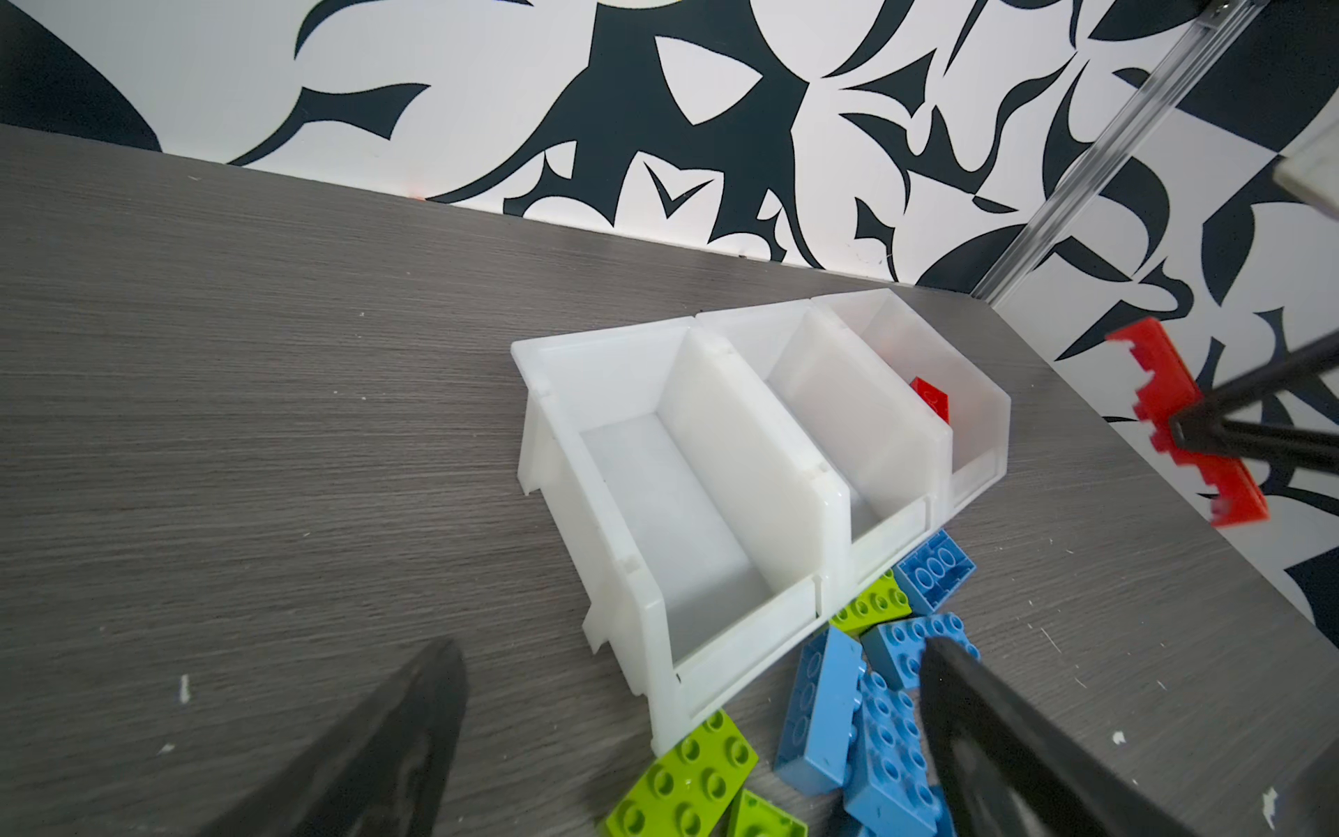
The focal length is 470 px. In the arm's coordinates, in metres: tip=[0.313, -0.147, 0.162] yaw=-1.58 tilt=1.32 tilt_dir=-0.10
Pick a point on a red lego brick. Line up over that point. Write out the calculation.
Red lego brick: at (1169, 393)
Going straight down, the gripper lands at: (563, 817)
Gap right in the picture ≈ 0.246 m
Gap up in the picture ≈ 0.134 m
Picture right, in the arm's axes = (cos(yaw), sin(yaw)) = (cos(-1.58), sin(-1.58)) = (-0.009, -1.000)
Picture up, in the arm's axes = (-sin(yaw), cos(yaw)) = (1.000, -0.009)
Move = gap right × picture right + gap up × picture up = 0.246 × (-0.009, -1.000) + 0.134 × (1.000, -0.009) = (0.132, -0.247) m
Target = tip + move = (0.313, -0.147) + (0.132, -0.247) = (0.445, -0.394) m
Length of the move = √(0.132² + (-0.247)²) = 0.280 m
Lined up already (within 0.02 m)? 0.280 ≥ 0.02, so no
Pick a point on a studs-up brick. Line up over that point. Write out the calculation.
Studs-up brick: at (676, 803)
Going straight down, the gripper lands at: (563, 817)
Gap right in the picture ≈ 0.042 m
Gap up in the picture ≈ 0.002 m
Picture right, in the arm's axes = (cos(yaw), sin(yaw)) = (cos(-1.58), sin(-1.58)) = (-0.009, -1.000)
Picture up, in the arm's axes = (-sin(yaw), cos(yaw)) = (1.000, -0.009)
Move = gap right × picture right + gap up × picture up = 0.042 × (-0.009, -1.000) + 0.002 × (1.000, -0.009) = (0.002, -0.042) m
Target = tip + move = (0.313, -0.147) + (0.002, -0.042) = (0.315, -0.189) m
Length of the move = √(0.002² + (-0.042)²) = 0.042 m
Lined up already (within 0.02 m)? 0.042 ≥ 0.02, so no
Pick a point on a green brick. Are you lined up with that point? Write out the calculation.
Green brick: at (881, 605)
Going straight down, the gripper lands at: (563, 817)
Gap right in the picture ≈ 0.174 m
Gap up in the picture ≈ 0.098 m
Picture right, in the arm's axes = (cos(yaw), sin(yaw)) = (cos(-1.58), sin(-1.58)) = (-0.009, -1.000)
Picture up, in the arm's axes = (-sin(yaw), cos(yaw)) = (1.000, -0.009)
Move = gap right × picture right + gap up × picture up = 0.174 × (-0.009, -1.000) + 0.098 × (1.000, -0.009) = (0.096, -0.175) m
Target = tip + move = (0.313, -0.147) + (0.096, -0.175) = (0.409, -0.322) m
Length of the move = √(0.096² + (-0.175)²) = 0.200 m
Lined up (within 0.02 m)? 0.200 ≥ 0.02, so no
